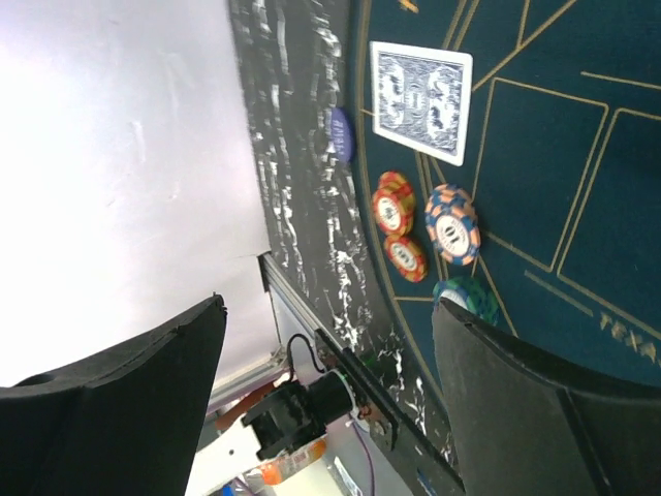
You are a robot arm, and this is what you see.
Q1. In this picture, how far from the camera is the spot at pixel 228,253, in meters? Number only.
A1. 0.737

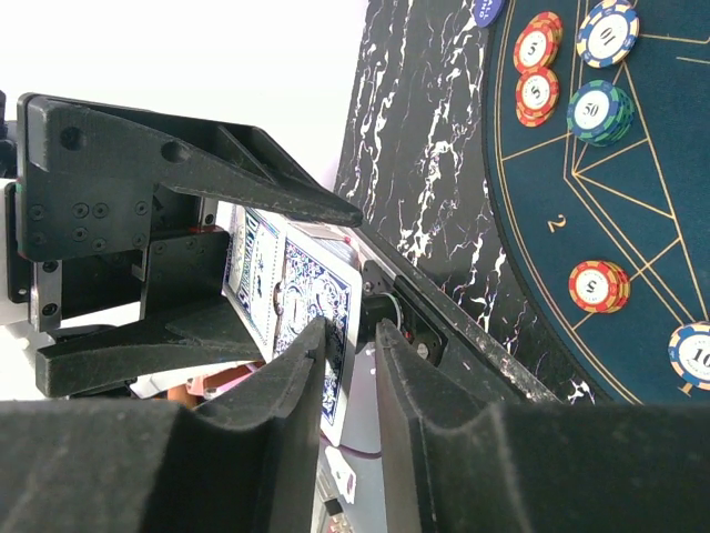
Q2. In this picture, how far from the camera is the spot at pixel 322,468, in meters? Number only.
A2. 0.897

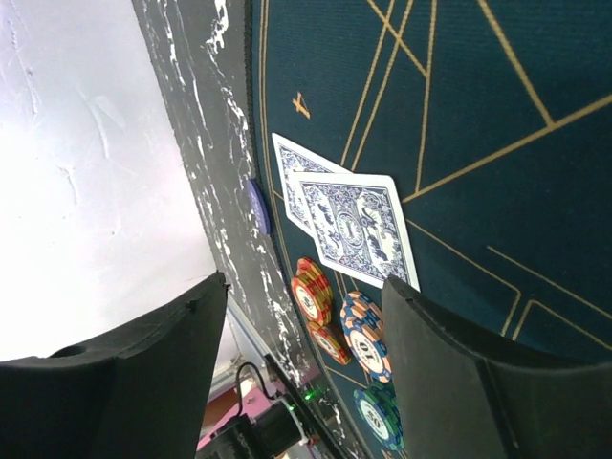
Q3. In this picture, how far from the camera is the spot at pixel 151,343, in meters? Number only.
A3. 0.080

